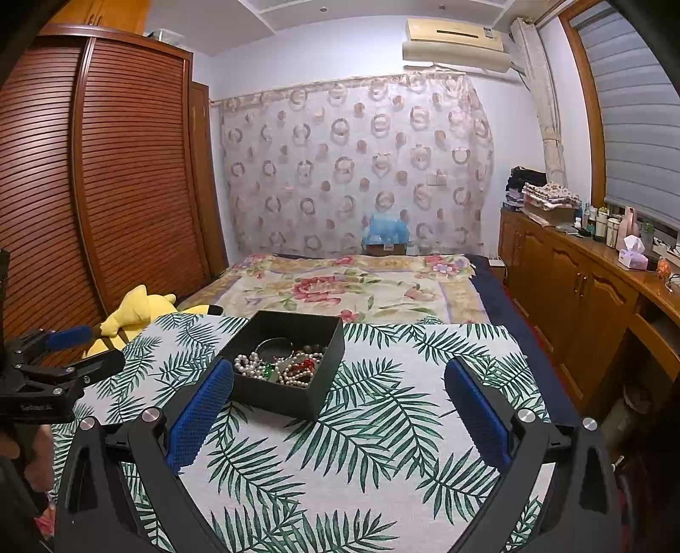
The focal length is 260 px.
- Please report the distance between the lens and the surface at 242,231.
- 92.1 in
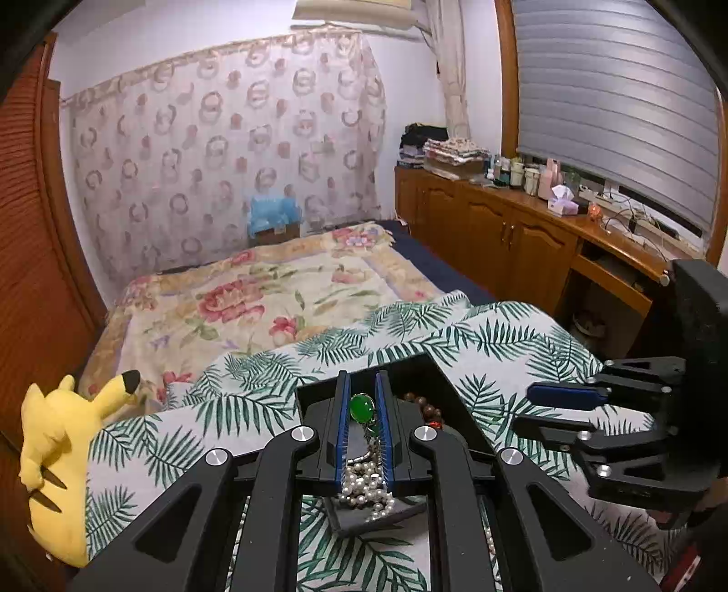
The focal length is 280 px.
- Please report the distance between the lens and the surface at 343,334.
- 29.9 in
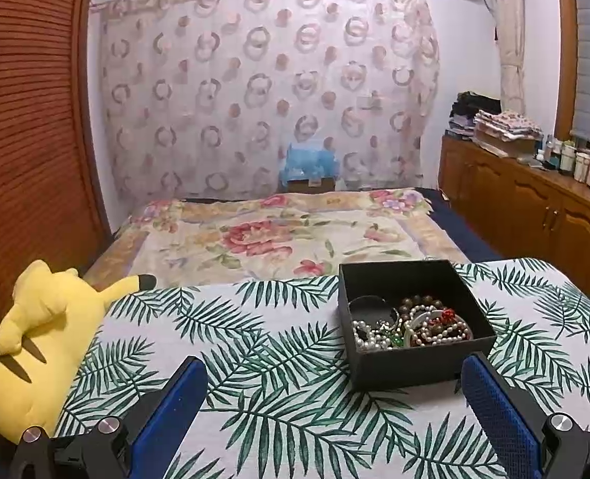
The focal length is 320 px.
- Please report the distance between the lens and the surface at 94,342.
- 12.4 in
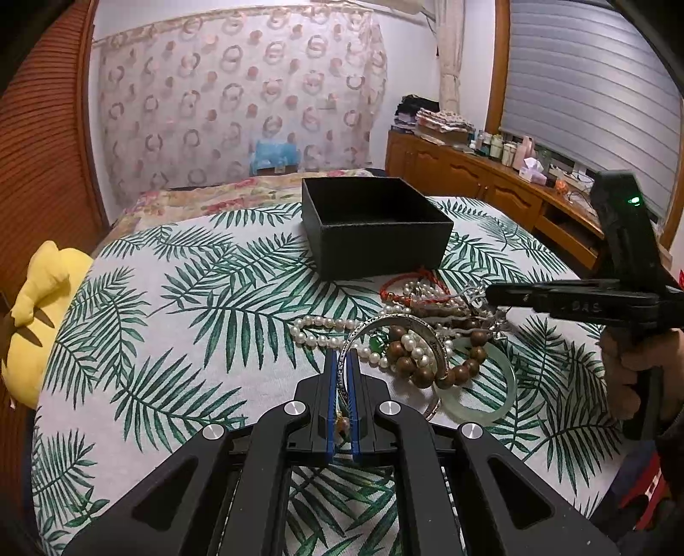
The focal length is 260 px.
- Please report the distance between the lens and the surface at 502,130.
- 55.5 in
